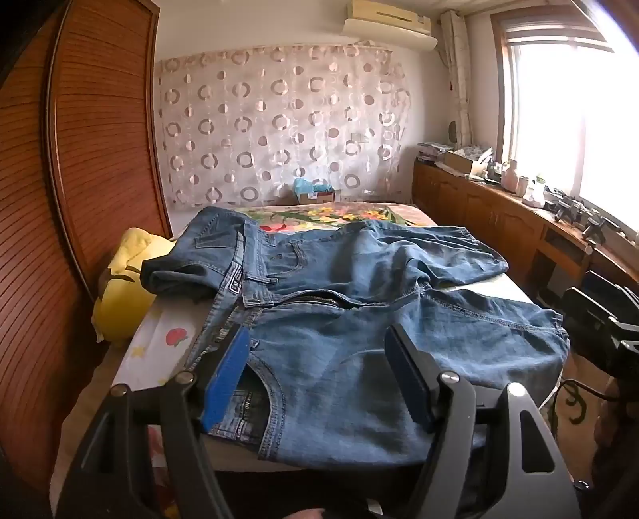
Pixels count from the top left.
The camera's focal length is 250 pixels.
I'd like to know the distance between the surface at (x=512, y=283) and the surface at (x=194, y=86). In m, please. 2.39 meters
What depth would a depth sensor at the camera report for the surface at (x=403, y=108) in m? 1.85 meters
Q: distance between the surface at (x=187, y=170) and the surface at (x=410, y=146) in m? 2.10 meters
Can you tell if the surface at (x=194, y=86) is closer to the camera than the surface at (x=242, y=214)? no
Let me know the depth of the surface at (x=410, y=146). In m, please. 2.06 meters
